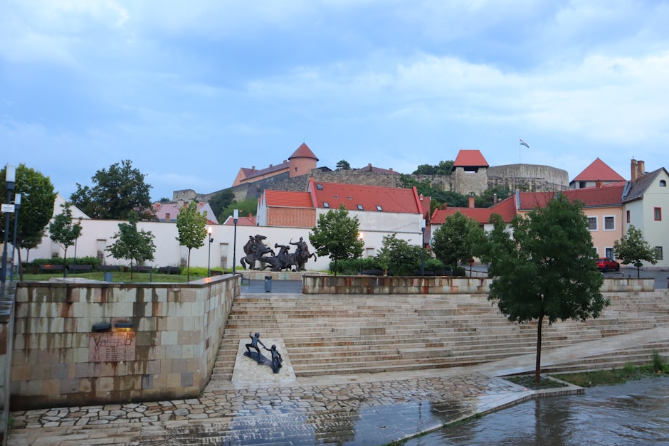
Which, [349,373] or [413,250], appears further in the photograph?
[413,250]

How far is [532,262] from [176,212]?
70069 mm

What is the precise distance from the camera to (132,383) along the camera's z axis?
457 inches

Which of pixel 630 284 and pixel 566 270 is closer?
pixel 566 270

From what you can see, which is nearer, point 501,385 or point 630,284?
point 501,385

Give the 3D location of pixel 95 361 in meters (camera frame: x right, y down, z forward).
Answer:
(-5.33, 3.10, 11.44)

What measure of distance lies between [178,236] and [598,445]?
35222 millimetres

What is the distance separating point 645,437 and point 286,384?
26.3ft

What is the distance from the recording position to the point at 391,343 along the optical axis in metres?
16.7

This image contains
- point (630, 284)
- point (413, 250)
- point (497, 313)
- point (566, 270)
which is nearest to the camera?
point (566, 270)

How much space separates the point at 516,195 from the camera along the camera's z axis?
175ft

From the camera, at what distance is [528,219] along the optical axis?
1481 cm

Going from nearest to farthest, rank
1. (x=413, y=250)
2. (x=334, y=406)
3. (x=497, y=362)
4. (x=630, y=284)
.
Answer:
(x=334, y=406), (x=497, y=362), (x=630, y=284), (x=413, y=250)

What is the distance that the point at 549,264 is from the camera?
46.1 ft

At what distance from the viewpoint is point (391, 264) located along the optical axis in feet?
113

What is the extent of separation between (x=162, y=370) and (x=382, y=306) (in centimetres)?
1011

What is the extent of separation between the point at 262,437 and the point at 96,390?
4426 mm

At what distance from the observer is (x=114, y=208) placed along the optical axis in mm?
53249

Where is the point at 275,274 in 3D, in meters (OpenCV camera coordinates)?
(-3.91, 3.37, 33.70)

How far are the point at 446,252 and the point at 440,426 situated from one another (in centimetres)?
2527

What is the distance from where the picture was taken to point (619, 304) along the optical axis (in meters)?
24.6

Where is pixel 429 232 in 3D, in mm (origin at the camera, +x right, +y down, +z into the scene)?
(11083, 1167, 59736)

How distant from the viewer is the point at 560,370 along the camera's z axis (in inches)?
623
